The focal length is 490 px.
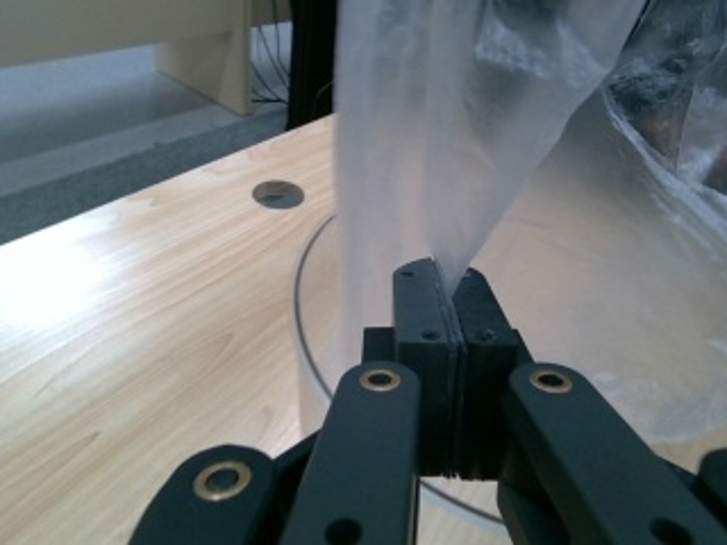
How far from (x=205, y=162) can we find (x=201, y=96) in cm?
52.6

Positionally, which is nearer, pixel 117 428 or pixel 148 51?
pixel 117 428

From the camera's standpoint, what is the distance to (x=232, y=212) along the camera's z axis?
17.77 inches

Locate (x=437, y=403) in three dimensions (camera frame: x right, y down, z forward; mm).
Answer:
(12, 22, 82)

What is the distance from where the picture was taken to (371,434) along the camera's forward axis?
0.201 ft

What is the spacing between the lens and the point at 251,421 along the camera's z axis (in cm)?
29.9

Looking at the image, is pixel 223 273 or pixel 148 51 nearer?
pixel 223 273

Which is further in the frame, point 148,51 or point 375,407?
point 148,51

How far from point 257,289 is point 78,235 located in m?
0.15

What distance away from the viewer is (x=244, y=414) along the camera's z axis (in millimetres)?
302

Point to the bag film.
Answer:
(546, 148)

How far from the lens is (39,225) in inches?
53.52

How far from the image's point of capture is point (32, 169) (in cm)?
154.0

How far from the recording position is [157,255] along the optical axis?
1.302 feet

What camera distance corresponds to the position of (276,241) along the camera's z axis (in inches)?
16.80

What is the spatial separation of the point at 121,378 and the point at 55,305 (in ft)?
0.27

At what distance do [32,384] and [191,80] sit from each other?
2078 millimetres

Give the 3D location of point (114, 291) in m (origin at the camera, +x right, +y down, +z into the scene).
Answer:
(-0.178, 0.014, 0.363)
